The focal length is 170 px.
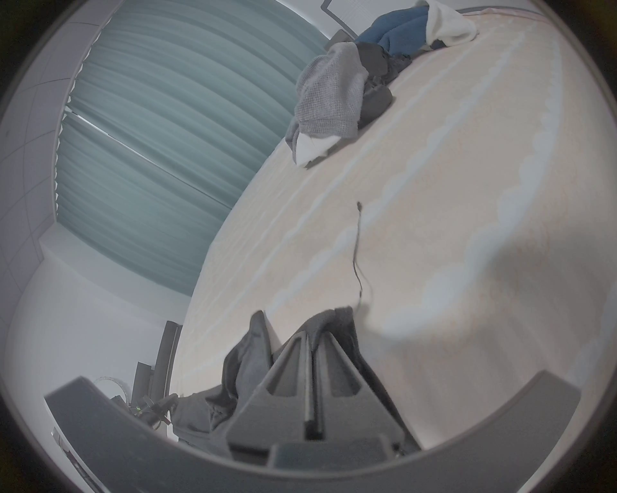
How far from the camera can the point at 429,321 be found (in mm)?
64

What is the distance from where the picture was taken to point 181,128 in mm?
968

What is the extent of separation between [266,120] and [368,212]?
4.752ft

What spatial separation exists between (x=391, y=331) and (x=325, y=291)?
5.7 centimetres

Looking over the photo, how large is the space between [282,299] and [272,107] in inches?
58.52

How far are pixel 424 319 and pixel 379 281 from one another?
0.113 feet

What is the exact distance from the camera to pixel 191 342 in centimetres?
45.7

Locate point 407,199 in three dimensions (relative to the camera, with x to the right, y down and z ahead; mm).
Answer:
(69, -33, 103)

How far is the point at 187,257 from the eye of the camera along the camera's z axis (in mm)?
1761

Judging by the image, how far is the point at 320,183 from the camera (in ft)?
0.70

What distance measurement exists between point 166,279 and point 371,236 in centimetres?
268.5

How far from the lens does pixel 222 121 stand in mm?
1043

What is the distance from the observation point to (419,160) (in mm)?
106

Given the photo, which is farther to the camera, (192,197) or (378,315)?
(192,197)

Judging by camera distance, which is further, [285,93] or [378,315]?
[285,93]

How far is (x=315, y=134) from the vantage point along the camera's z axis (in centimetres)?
21.1

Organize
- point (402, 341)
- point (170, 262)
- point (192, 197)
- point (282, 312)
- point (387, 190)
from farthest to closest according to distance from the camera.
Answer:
point (170, 262), point (192, 197), point (282, 312), point (387, 190), point (402, 341)

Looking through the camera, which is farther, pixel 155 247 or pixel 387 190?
pixel 155 247

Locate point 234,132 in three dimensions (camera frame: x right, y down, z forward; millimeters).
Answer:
(-592, -925, 1118)

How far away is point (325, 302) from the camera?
119 millimetres

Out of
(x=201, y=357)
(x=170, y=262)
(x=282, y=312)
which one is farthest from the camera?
(x=170, y=262)

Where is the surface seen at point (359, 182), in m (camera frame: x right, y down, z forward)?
(0.050, -0.062, 0.152)

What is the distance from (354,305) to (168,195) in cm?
189.2
